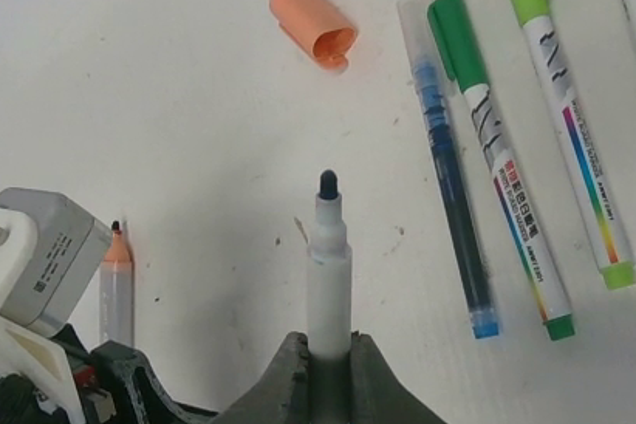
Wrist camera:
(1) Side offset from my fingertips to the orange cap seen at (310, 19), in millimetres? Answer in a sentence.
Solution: The left-right offset of the orange cap seen at (310, 19) with respect to the end effector is 11 mm to the left.
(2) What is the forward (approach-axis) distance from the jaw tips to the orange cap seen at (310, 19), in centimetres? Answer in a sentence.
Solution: The gripper's remaining advance to be level with the orange cap seen at (310, 19) is 17.2 cm.
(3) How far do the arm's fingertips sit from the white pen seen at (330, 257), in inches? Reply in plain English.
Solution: Straight-line range from the fingertips to the white pen seen at (330, 257): 1.6 in.
